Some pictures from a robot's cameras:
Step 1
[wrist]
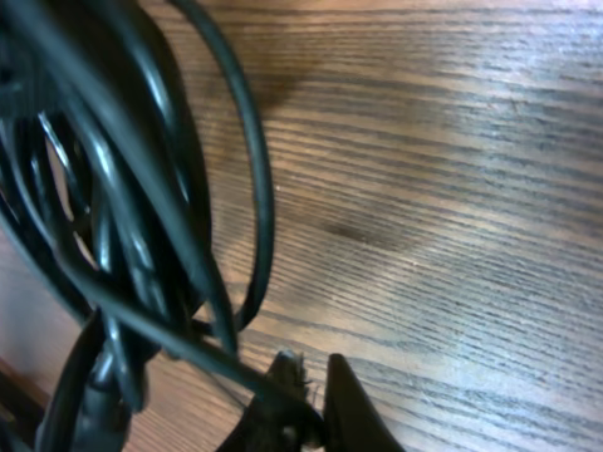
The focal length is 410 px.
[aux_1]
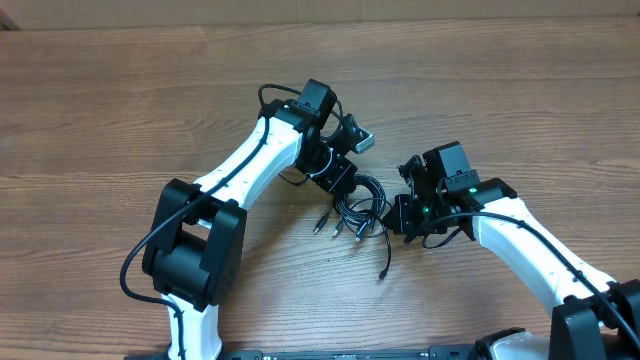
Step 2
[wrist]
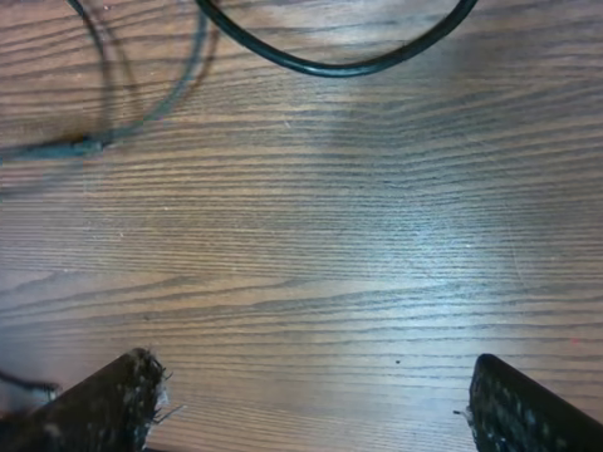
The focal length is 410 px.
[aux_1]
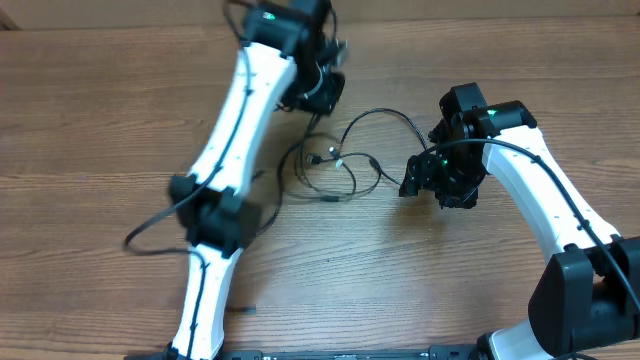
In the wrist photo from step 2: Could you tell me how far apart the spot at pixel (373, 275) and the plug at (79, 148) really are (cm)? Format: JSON {"value_cm": 17.2}
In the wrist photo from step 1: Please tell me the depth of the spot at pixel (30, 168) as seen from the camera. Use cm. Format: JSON {"value_cm": 10.8}
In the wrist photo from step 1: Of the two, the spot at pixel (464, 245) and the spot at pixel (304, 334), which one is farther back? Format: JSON {"value": "spot at pixel (304, 334)"}
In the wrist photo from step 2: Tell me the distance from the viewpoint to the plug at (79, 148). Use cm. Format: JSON {"value_cm": 22.6}
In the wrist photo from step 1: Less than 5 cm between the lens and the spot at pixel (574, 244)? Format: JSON {"value": false}
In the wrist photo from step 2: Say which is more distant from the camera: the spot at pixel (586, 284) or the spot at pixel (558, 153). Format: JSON {"value": "spot at pixel (586, 284)"}
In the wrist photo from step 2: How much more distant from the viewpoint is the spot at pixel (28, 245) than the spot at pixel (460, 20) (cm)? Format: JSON {"value_cm": 14.6}
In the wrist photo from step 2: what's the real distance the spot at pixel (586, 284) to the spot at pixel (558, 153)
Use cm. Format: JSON {"value_cm": 6.5}
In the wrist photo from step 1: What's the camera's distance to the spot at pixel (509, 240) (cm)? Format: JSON {"value_cm": 12.3}
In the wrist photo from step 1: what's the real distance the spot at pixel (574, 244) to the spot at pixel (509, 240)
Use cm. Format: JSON {"value_cm": 1.7}
